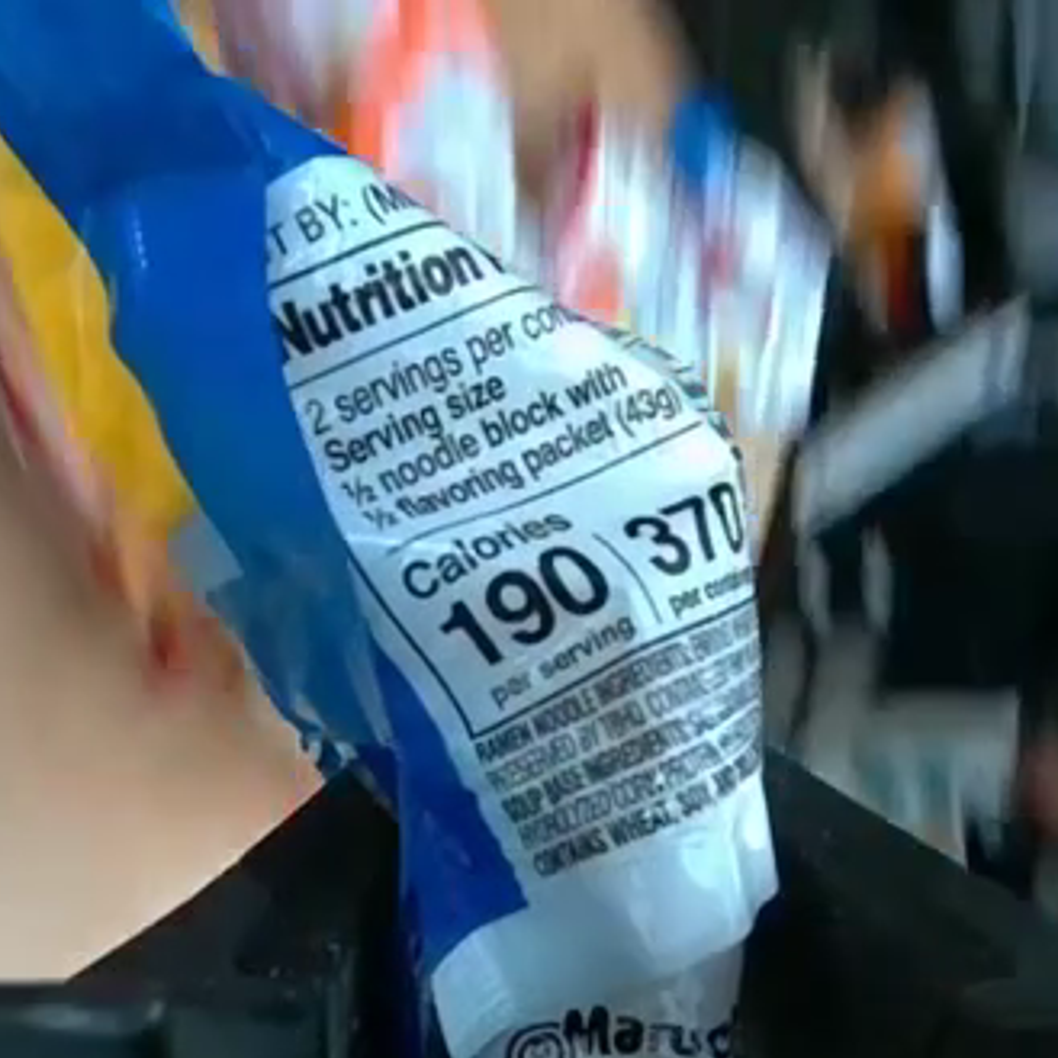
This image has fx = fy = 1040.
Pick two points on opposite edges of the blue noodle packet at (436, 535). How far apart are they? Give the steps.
Real span ~ 3.8 cm
Endpoints: (231, 624), (709, 418)
Span in pixels = sqrt((709 - 231)**2 + (624 - 418)**2) = 520 px
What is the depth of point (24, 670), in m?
0.235
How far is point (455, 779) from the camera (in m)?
0.070
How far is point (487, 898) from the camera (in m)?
0.070
